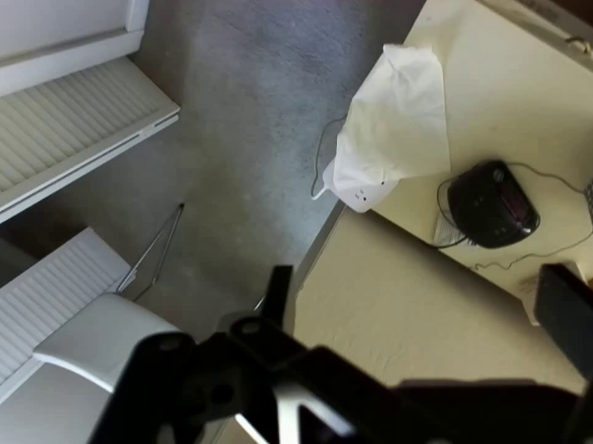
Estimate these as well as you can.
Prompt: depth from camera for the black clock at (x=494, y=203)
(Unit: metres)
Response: roughly 0.634 metres

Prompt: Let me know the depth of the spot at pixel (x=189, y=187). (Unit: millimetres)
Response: roughly 1902 millimetres

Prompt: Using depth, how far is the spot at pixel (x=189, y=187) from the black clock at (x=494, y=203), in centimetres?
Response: roughly 146.4 centimetres

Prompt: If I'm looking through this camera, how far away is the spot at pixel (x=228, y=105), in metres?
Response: roughly 1.612 metres

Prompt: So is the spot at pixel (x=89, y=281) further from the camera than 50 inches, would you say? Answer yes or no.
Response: yes

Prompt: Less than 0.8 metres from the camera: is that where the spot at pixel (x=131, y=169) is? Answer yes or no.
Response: no

